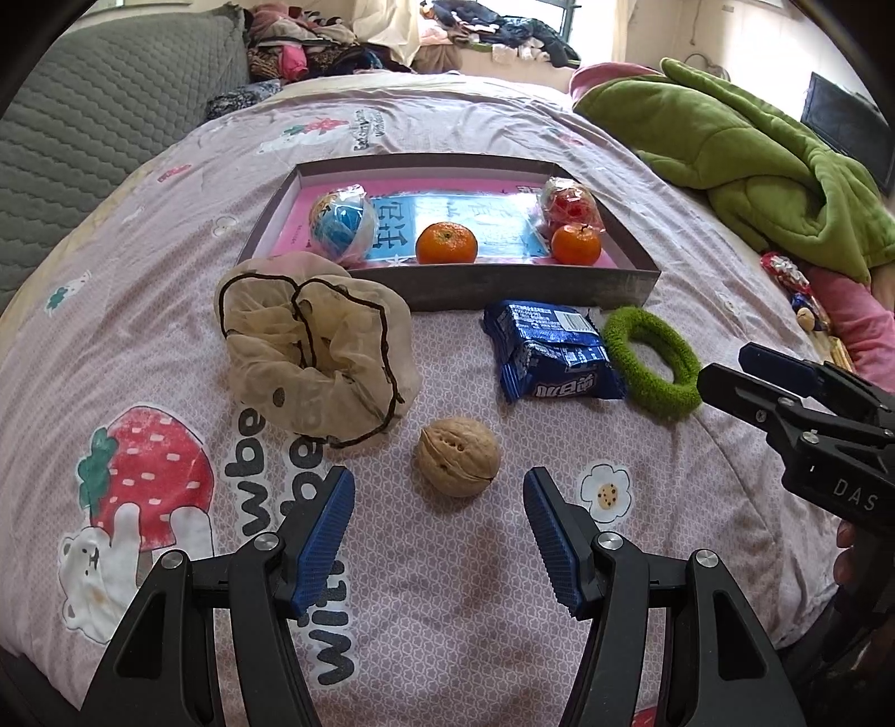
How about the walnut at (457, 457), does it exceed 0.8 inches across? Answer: yes
